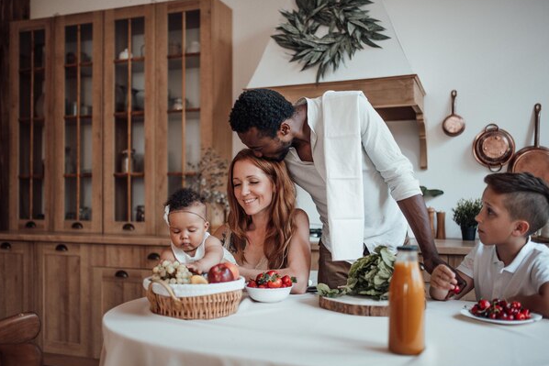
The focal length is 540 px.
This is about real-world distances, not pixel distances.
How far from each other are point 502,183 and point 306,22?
1.95 metres

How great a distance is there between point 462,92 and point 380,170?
5.56ft

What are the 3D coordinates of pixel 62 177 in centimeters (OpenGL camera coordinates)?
(-155, 4, -395)

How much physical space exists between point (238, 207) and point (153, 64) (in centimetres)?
200

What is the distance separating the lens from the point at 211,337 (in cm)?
125

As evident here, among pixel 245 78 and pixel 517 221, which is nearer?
pixel 517 221

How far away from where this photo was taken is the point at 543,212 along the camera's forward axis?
166cm

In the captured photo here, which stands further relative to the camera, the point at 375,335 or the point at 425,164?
the point at 425,164

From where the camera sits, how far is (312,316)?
56.2 inches

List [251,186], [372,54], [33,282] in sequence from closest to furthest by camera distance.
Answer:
[251,186], [372,54], [33,282]

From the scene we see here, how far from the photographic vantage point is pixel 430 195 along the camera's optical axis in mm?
3360

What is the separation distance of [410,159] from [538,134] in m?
0.75

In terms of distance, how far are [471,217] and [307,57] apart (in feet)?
4.41

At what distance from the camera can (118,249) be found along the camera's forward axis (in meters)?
3.48

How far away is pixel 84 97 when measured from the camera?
4.02 m

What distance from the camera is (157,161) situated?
3.68 m

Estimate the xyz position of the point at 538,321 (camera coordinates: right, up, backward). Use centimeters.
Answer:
(67, -35, -136)

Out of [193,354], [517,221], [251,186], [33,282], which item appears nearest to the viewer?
[193,354]

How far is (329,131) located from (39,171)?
2979 millimetres

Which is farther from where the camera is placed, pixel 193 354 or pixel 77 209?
pixel 77 209

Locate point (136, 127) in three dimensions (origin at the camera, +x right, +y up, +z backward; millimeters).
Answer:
(-975, 395, -3805)

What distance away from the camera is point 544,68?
3.18 meters

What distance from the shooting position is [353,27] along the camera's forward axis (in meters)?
3.11
